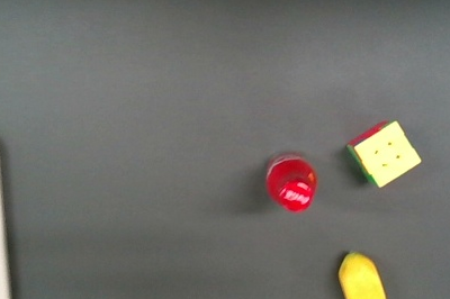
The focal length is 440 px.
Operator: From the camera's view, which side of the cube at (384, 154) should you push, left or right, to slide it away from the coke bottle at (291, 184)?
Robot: Left
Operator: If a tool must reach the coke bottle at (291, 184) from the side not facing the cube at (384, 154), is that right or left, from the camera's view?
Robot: Left
